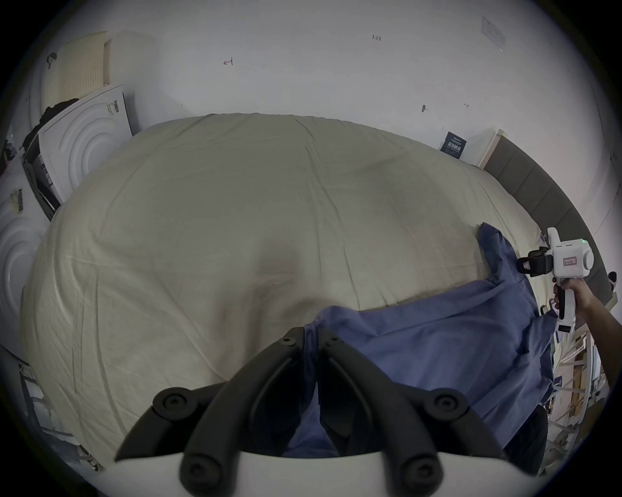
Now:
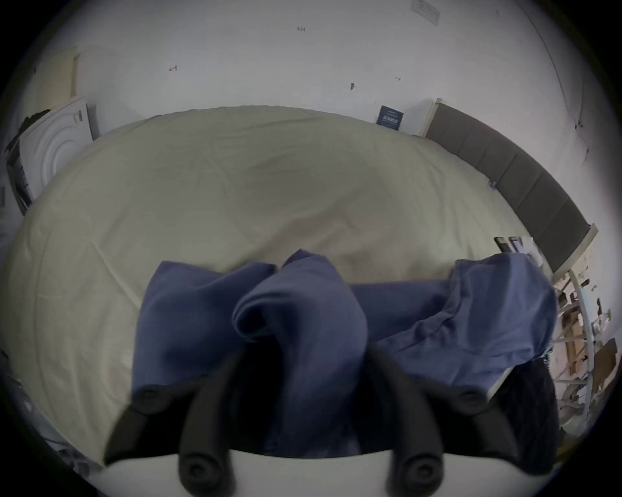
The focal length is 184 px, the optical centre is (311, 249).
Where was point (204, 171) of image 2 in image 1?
[345, 268]
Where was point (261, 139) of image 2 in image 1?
[377, 203]
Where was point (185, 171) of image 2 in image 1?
[320, 264]
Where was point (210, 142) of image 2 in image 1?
[323, 201]
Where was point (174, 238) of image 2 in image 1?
hidden
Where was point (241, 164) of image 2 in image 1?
[379, 259]
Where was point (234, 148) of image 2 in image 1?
[359, 221]
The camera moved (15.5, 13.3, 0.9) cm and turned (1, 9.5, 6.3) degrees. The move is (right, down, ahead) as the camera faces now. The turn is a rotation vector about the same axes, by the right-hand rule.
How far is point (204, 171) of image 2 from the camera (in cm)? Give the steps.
In image 1: (345, 268)
Lens distortion: too large to triangulate
Depth by eye ≈ 21.3 cm
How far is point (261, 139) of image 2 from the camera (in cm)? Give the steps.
In image 1: (377, 203)
Lens distortion: too large to triangulate
Depth by eye ≈ 31.5 cm
